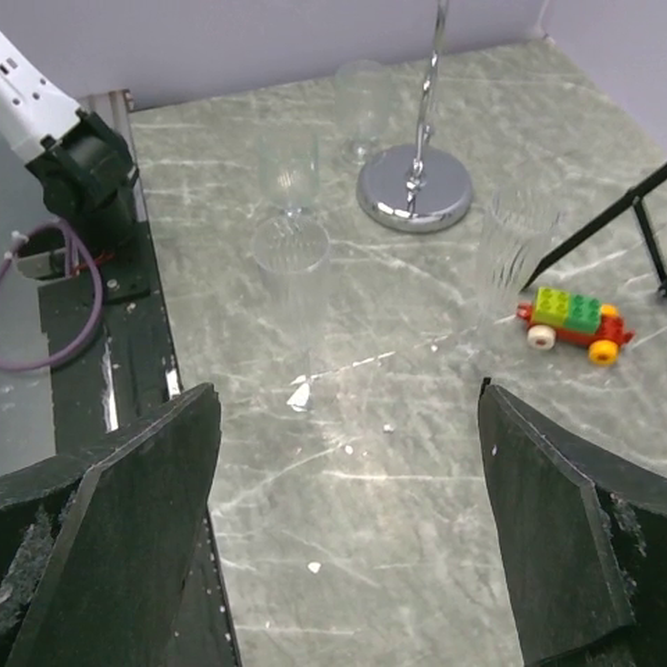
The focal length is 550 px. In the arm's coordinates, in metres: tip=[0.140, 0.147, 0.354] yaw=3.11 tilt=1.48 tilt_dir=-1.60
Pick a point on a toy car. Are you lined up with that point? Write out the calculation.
Toy car: at (559, 316)
Going straight down, the gripper lands at: (357, 603)
Error right in the image ≈ 0.196 m
Error up in the image ≈ 0.258 m
Image right, in the arm's axes = (cos(yaw), sin(yaw)) = (cos(3.11), sin(3.11)) = (-1.000, 0.032)
Image up, in the arm's axes = (-sin(yaw), cos(yaw)) = (-0.032, -1.000)
Move = error right · image right + error up · image up = 0.196 · (-1.000, 0.032) + 0.258 · (-0.032, -1.000) = (-0.204, -0.252) m
New position = tip + move = (0.140, 0.147) + (-0.204, -0.252) = (-0.064, -0.105) m
Length of the move = √((-0.204)² + (-0.252)²) = 0.324 m
Lined up (within 0.02 m)? 0.324 ≥ 0.02, so no
